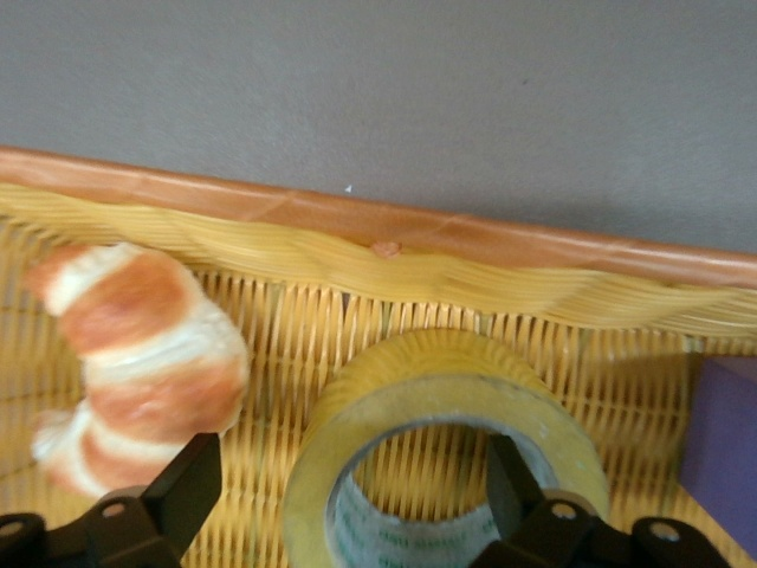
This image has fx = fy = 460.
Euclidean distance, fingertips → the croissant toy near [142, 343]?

approx 83 mm

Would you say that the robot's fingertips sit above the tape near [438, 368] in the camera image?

No.

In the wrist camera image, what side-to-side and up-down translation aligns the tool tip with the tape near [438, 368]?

About 29 mm right and 37 mm up.

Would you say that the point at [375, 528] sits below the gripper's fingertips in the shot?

Yes.

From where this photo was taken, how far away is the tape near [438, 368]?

152 mm.

